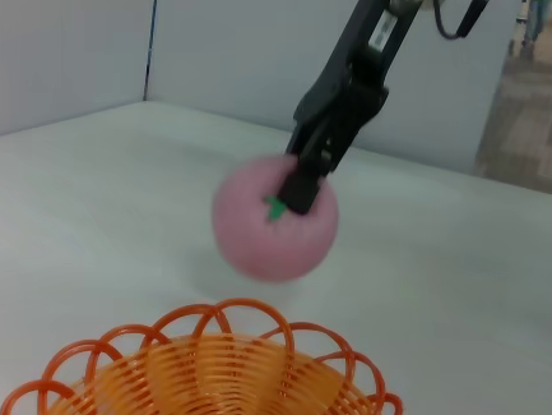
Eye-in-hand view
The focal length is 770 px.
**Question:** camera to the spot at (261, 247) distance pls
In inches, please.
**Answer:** 16.4 inches.

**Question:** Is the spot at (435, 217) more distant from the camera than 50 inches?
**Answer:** No.

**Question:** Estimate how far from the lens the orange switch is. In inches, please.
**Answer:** Not in view.

